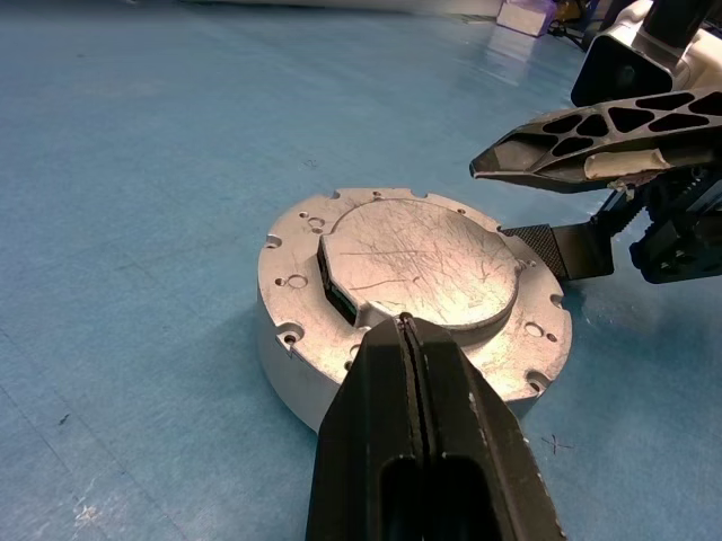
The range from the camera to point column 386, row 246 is 13.1cm.
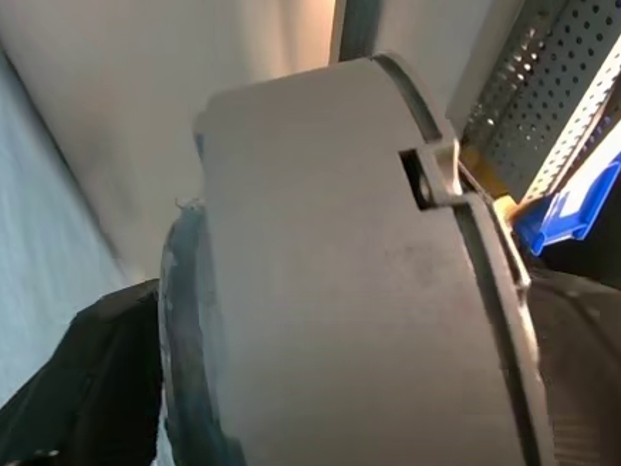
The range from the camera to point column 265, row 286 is 6.8cm.
